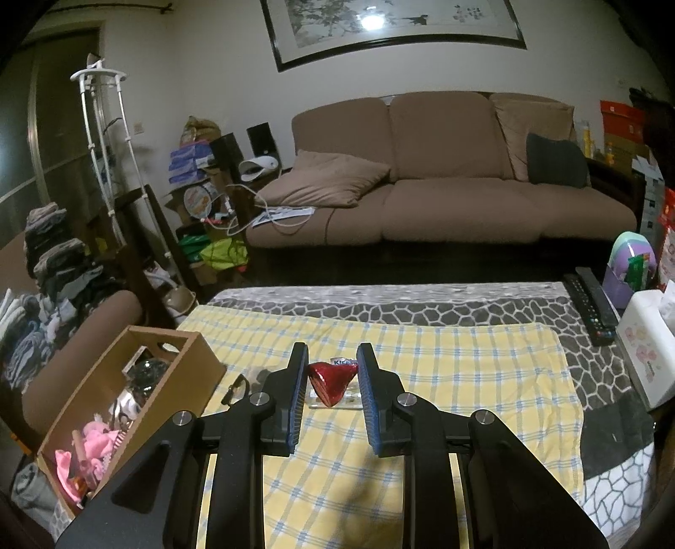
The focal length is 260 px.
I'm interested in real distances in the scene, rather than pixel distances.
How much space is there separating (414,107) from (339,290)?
1.221 m

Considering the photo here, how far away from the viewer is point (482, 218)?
78.7 cm

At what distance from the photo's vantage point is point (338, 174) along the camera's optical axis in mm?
1119

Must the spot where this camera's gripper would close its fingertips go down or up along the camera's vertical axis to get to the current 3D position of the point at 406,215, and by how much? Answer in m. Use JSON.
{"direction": "up", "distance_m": 0.272}

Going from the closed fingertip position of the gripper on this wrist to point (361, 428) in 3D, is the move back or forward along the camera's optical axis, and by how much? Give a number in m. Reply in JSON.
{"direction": "forward", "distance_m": 0.139}

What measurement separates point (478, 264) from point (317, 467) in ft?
2.876

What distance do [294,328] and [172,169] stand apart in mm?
1740

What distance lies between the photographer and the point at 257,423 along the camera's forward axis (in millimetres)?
63

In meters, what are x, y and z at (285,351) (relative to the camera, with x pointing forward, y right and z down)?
(0.402, -0.073, 0.113)

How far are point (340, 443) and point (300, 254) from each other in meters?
0.899

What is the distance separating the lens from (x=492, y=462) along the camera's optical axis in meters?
0.044

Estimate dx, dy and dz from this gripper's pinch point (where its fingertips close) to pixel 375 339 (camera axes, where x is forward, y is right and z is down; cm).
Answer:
(25.9, 6.7, 5.4)

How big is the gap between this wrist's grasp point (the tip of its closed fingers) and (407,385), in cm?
22.5

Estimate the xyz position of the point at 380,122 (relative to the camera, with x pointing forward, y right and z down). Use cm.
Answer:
(122.4, 27.0, -87.1)

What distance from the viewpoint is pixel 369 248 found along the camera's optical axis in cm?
98.2

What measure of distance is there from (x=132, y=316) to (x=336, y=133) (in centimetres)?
136.3

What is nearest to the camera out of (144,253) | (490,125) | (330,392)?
(330,392)

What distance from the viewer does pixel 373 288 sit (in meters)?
0.508

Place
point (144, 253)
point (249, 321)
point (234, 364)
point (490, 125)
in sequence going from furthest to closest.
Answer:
1. point (144, 253)
2. point (490, 125)
3. point (249, 321)
4. point (234, 364)

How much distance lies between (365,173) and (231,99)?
49.50 inches

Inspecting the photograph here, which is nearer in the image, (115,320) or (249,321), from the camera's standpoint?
(249,321)

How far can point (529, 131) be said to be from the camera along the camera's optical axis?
0.865 metres

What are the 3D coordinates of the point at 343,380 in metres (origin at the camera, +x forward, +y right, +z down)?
(0.112, 0.006, 0.045)

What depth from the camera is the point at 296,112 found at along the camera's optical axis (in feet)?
4.706

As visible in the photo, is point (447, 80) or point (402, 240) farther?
point (447, 80)

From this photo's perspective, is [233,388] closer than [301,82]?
Yes

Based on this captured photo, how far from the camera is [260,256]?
3.944 feet
